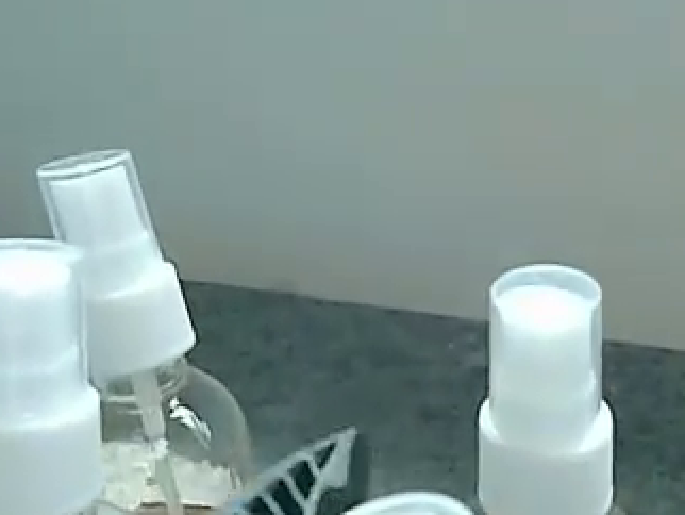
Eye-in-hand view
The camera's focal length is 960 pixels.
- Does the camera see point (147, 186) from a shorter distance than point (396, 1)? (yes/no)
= no
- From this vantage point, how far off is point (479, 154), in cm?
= 38
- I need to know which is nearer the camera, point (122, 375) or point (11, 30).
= point (122, 375)
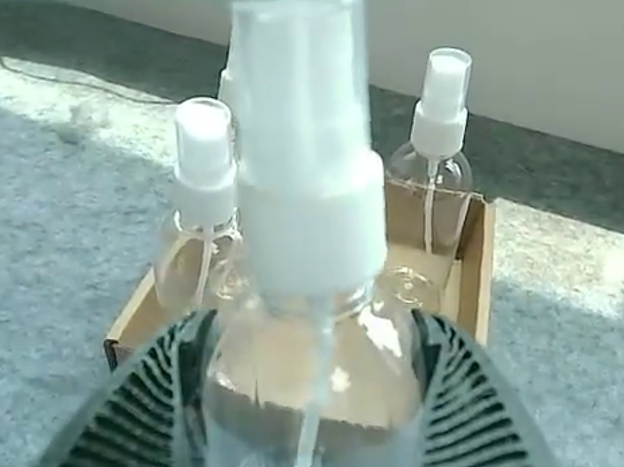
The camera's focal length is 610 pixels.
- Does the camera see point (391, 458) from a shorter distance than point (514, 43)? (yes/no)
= yes
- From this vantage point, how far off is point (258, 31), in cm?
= 8
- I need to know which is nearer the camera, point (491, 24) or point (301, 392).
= point (301, 392)
